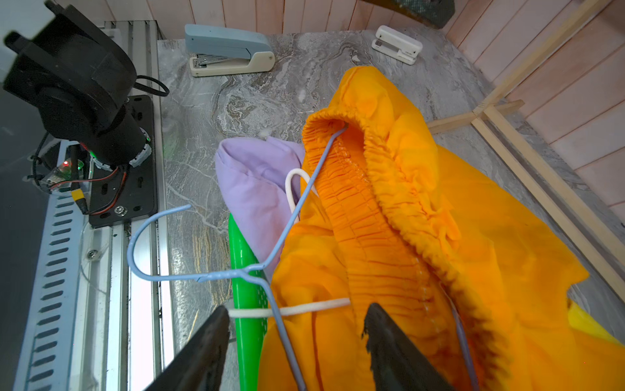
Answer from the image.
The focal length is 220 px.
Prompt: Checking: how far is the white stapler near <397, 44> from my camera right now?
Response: 19.2 in.

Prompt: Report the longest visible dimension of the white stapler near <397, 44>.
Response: around 4.1 in

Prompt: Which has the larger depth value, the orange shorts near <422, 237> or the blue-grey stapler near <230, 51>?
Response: the blue-grey stapler

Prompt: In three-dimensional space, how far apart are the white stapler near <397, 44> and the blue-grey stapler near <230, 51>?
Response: roughly 14.4 in

